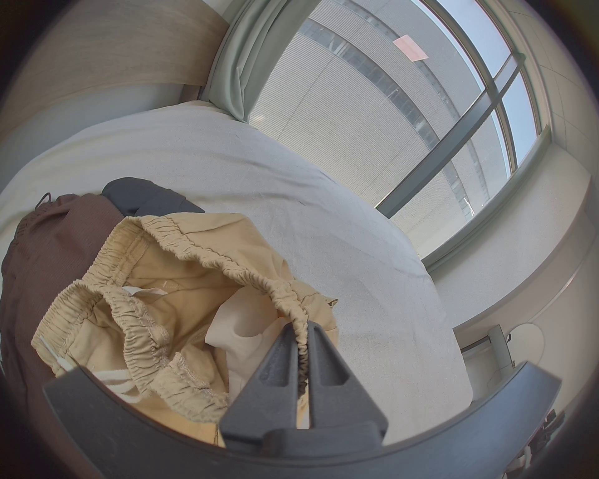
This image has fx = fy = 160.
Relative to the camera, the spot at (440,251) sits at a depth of 144.4 centimetres.
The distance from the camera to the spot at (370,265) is 50.3 centimetres.
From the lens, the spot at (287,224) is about 38.1 centimetres away.
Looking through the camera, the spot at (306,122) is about 90.7 centimetres away.
